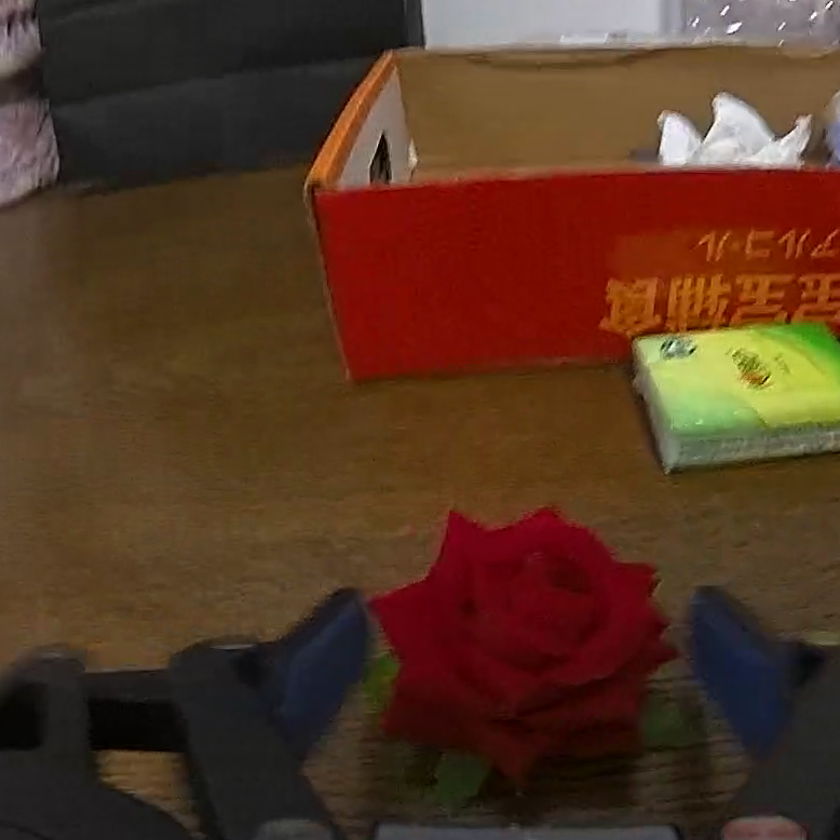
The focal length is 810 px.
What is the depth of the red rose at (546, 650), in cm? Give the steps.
True size ≈ 5.1 cm
Edge pixels: (391, 592), (645, 688)
Size in pixels = √((645 − 391)² + (688 − 592)²) = 272 px
Distance = focal length × true size ÷ size in pixels = 810 × 5.1 ÷ 272 = 15.2 cm
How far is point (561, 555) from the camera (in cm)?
15.0
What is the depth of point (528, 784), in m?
0.15
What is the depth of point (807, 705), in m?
0.08
